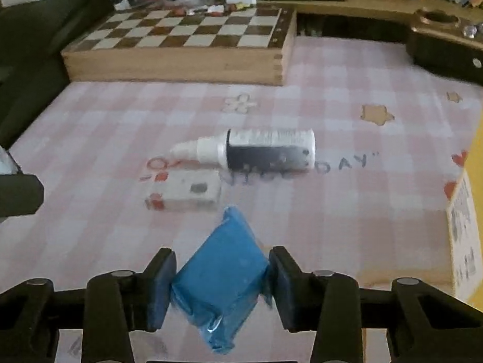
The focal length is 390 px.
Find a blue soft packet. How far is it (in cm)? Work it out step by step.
Position in the image: (219, 280)
Edges: (192, 324), (257, 243)
Span in the image = √((257 − 192)² + (324 − 243)²) = 104 px
Physical span ≈ 3.4 cm
Distance = focal length × physical span / span in the image = 390 × 3.4 / 104 = 12.8 cm
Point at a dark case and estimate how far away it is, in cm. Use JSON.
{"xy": [461, 50], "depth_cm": 37.4}
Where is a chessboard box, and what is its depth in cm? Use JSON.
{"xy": [185, 44], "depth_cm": 41.8}
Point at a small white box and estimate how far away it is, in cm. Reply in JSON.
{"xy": [182, 195], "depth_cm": 29.1}
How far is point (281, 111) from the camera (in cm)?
38.3
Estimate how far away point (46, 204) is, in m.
0.32
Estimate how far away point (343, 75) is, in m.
0.42
